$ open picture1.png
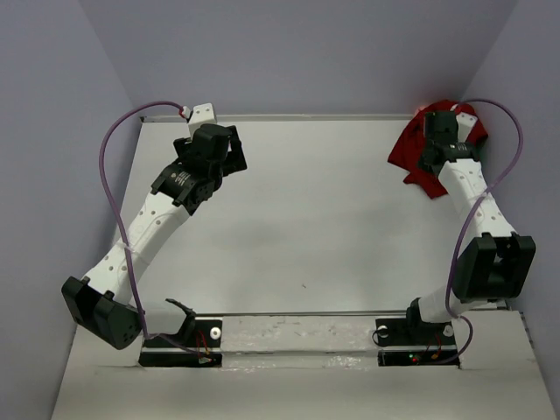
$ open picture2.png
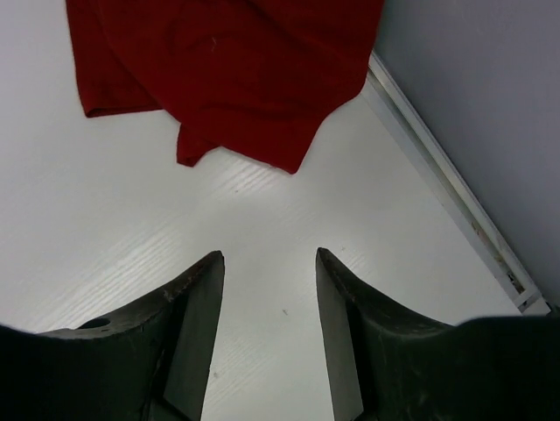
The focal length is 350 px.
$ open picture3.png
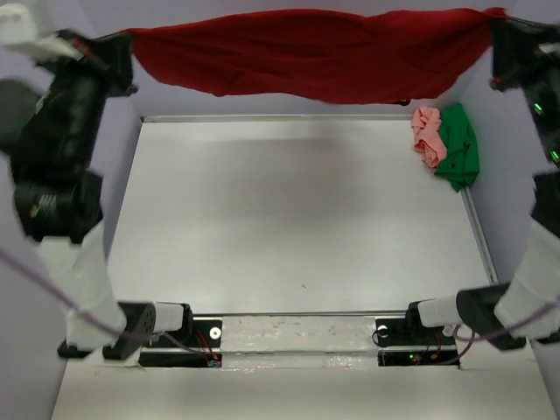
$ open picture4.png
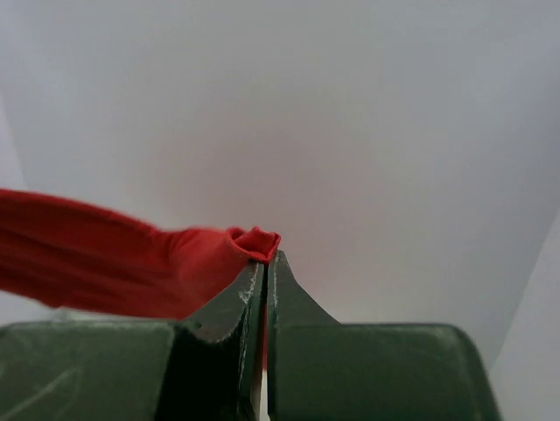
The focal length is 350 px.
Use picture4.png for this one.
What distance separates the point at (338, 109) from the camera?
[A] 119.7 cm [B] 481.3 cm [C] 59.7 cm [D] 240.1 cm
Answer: [C]
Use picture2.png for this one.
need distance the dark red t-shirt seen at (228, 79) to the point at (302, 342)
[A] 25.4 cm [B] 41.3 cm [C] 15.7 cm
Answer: [A]
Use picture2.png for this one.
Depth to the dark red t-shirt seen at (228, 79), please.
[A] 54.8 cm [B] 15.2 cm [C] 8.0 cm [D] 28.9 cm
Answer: [D]
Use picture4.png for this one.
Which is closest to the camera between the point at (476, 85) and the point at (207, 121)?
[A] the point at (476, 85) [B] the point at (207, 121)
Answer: [A]
